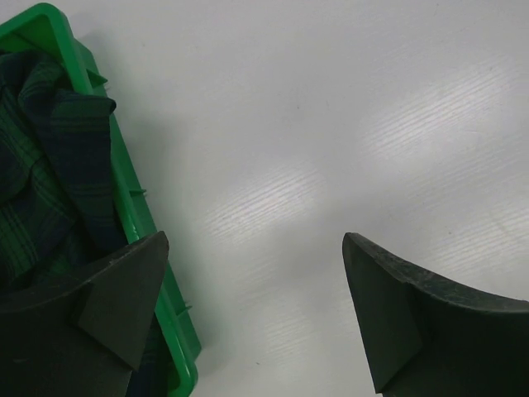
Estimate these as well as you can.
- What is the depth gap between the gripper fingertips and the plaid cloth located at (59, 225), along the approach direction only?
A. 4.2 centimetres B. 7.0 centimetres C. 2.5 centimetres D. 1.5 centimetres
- B
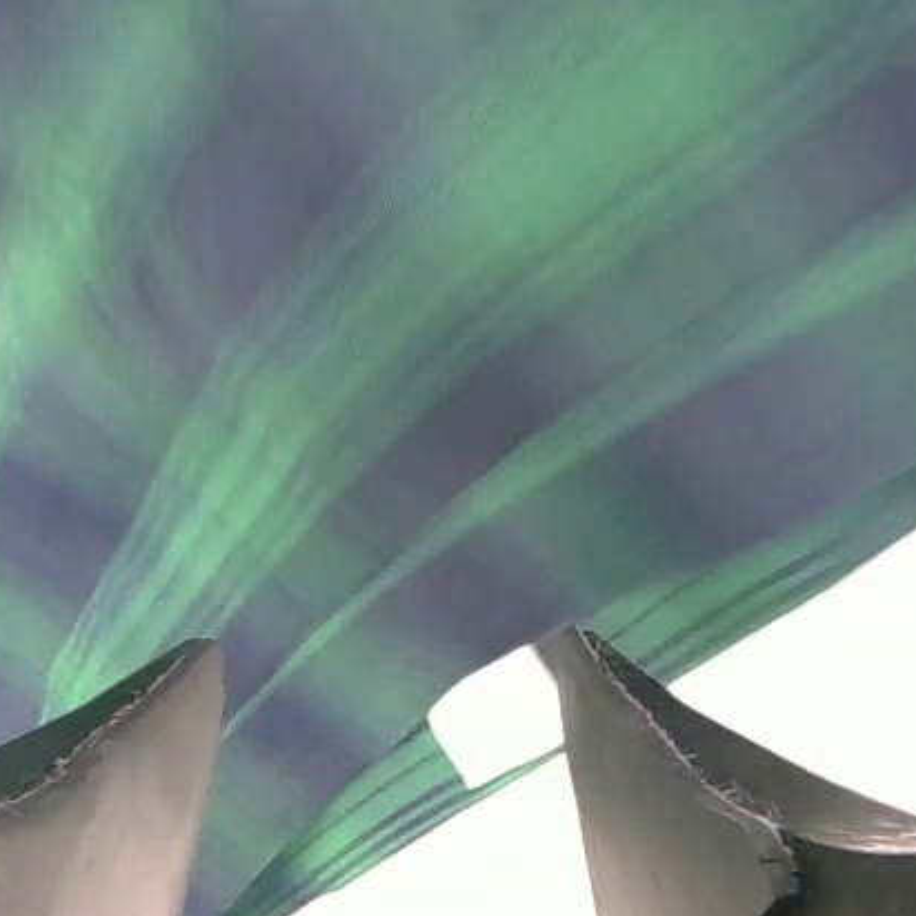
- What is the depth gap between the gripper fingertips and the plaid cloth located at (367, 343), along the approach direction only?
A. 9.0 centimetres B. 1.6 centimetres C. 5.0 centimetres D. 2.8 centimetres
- A
